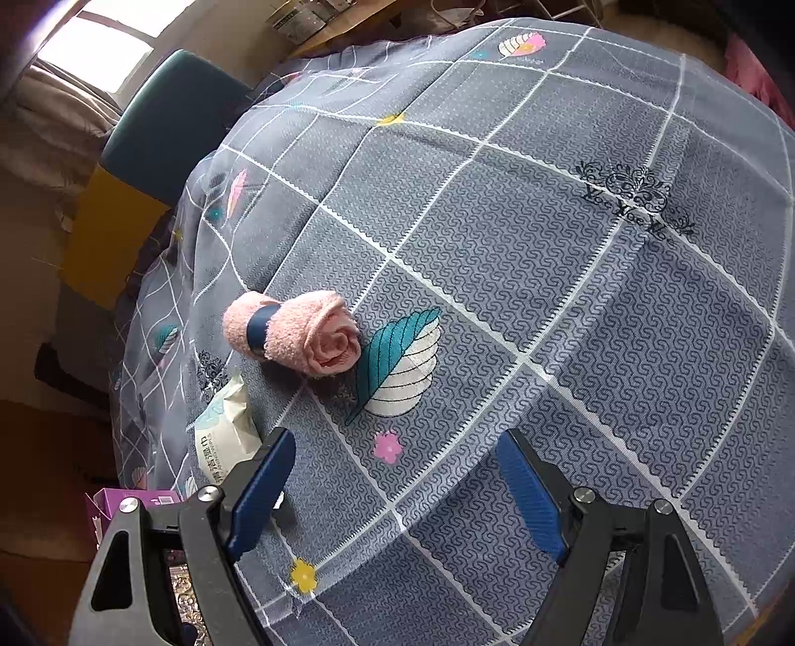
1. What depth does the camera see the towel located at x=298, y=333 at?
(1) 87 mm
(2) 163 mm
2
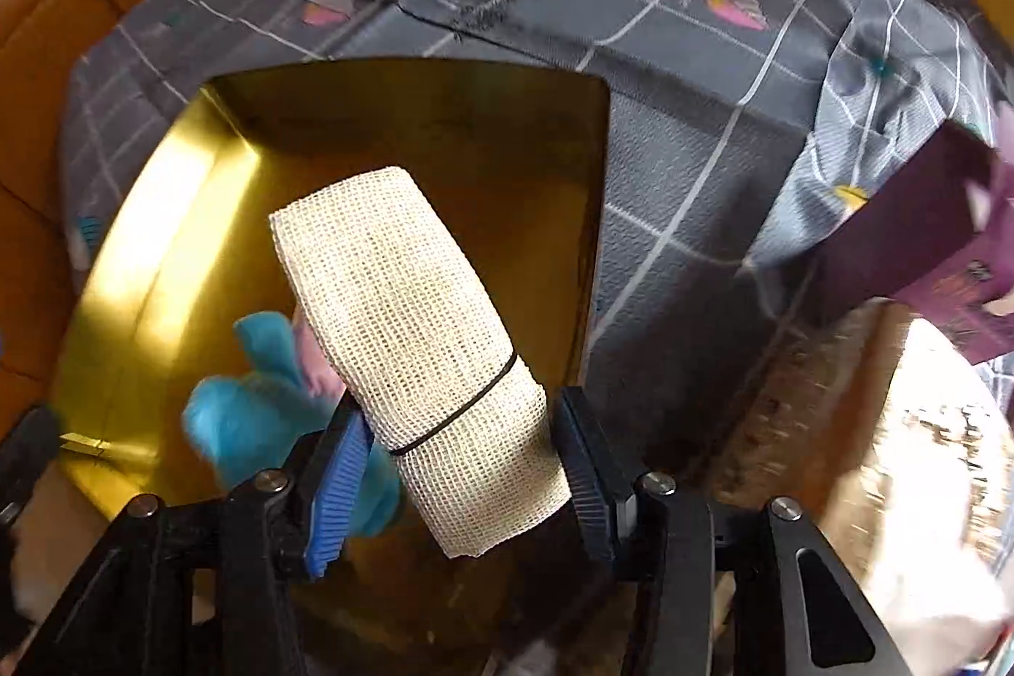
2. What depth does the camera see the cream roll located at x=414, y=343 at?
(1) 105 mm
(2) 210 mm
1
